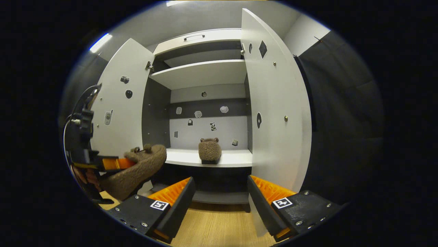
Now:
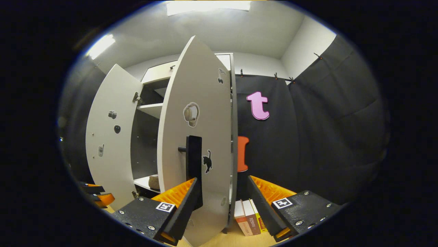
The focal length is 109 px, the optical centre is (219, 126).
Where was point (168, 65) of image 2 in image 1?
[181, 38]
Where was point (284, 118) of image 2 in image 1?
hidden
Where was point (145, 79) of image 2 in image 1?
[156, 50]
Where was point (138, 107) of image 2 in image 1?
[150, 74]
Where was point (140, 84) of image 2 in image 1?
[152, 55]
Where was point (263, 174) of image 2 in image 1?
hidden
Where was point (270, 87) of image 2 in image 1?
hidden
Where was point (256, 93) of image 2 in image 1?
hidden
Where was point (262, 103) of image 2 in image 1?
hidden
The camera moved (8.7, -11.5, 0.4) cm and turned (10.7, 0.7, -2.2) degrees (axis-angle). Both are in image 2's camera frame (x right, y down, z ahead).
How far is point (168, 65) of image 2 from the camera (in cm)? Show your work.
Same point in image 1: (181, 38)
Lens distortion: too large to triangulate
Depth by eye ≈ 45.1 cm
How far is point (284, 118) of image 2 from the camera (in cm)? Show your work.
Same point in image 1: hidden, so can't triangulate
Depth by eye ≈ 72.9 cm
